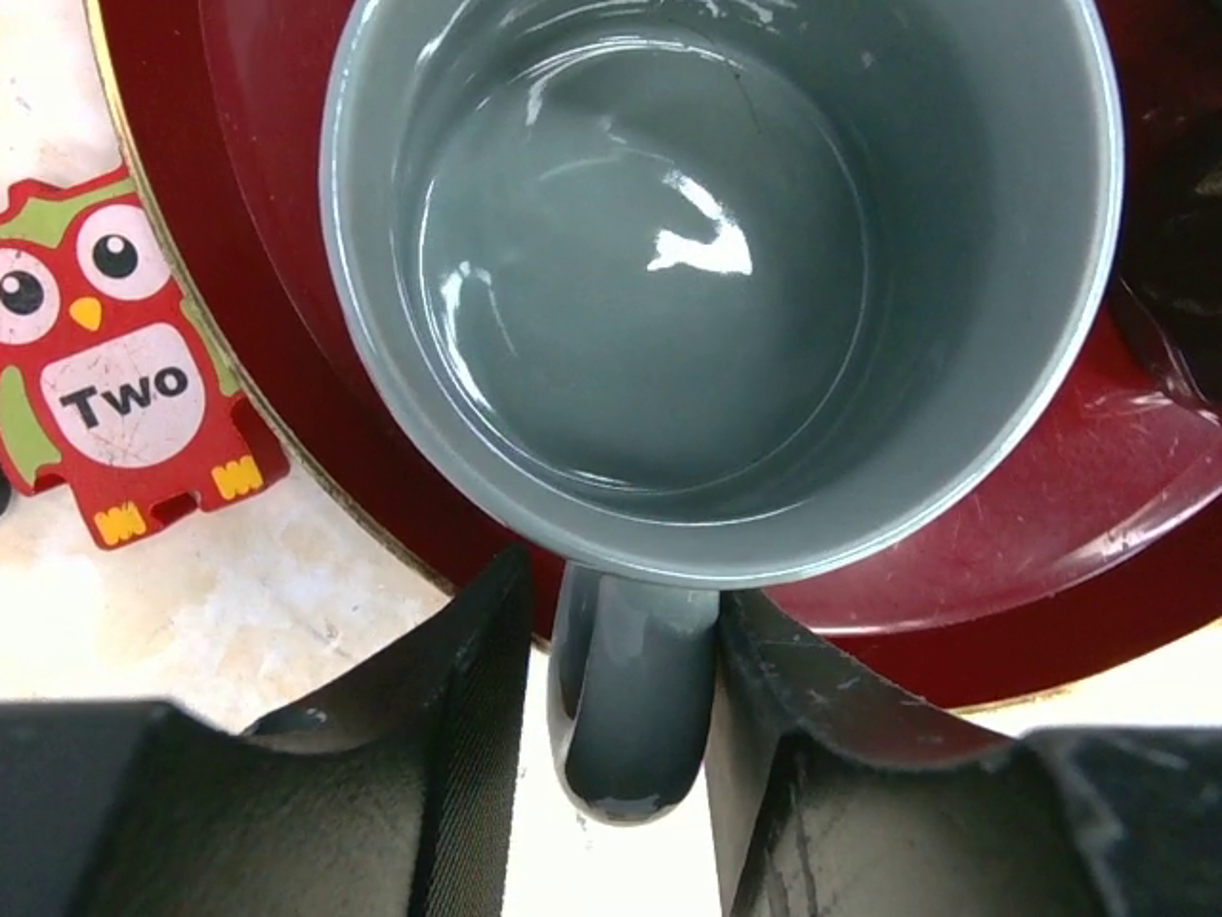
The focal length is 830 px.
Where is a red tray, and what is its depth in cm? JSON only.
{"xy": [993, 610], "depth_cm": 19.9}
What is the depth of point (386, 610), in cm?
18.9
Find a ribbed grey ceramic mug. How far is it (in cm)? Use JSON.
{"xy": [718, 224], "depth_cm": 14.2}
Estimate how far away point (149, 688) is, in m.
0.187
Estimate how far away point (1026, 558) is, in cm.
19.8
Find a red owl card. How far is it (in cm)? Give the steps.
Position in the image: (123, 419)
Opposite edges: (21, 182), (169, 522)
Apparent span = √((169 - 21)² + (522 - 182)²) = 371 px
Physical span ≈ 6.9 cm
Depth = focal length × physical span / apparent span = 830 × 6.9 / 371 = 15.4 cm
